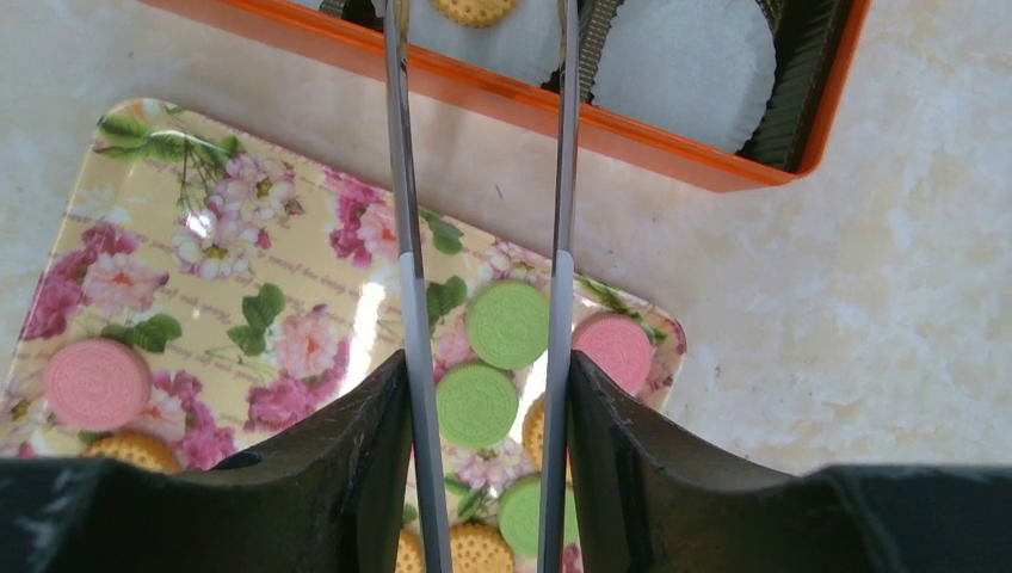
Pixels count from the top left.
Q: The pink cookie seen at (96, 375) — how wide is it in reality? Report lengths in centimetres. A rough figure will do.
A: around 5 centimetres
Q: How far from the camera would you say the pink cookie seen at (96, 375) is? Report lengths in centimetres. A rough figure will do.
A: around 24 centimetres
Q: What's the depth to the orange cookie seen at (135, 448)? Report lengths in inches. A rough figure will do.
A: around 9 inches
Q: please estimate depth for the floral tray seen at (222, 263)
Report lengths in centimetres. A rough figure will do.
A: around 25 centimetres
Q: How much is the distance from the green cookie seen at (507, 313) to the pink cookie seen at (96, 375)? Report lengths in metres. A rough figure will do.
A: around 0.20 metres
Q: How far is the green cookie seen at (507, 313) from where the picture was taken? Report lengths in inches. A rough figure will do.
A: around 10 inches
